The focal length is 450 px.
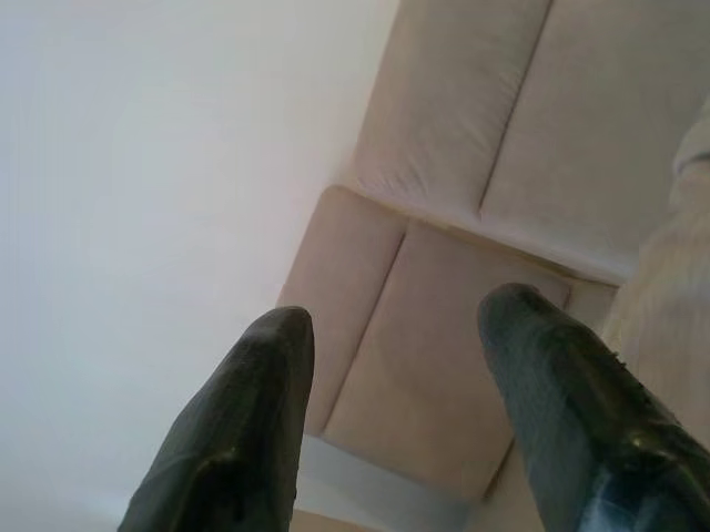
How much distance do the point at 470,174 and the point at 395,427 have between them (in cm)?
53.9

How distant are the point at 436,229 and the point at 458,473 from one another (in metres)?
0.502

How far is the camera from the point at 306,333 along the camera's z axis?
9.5 cm

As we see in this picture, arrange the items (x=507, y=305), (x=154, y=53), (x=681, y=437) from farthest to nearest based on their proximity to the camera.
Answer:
(x=154, y=53)
(x=507, y=305)
(x=681, y=437)

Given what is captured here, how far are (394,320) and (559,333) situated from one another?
0.860 m

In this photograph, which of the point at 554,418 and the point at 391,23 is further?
the point at 391,23

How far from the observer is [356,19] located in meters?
0.911

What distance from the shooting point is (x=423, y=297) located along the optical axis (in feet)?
3.034

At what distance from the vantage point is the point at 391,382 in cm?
93.1

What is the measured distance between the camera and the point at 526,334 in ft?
0.269

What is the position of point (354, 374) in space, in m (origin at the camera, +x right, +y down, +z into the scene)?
(-0.009, 0.222, 0.936)

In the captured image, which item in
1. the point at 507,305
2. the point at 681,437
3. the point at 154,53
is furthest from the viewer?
the point at 154,53

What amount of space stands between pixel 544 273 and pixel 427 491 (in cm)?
56.8

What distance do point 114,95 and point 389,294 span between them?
67.3 cm

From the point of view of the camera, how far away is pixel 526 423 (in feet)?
0.258

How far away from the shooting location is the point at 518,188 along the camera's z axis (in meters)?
0.679

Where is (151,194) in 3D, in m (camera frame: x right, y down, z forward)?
(-0.423, -0.147, 0.920)

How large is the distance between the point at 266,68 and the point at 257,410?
96.4 centimetres

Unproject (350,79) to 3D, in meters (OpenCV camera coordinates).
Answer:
(-0.018, -0.389, 0.934)

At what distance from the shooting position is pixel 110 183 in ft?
2.978

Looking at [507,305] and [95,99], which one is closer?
[507,305]

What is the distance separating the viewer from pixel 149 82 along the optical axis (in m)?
0.886

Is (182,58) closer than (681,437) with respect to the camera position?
No
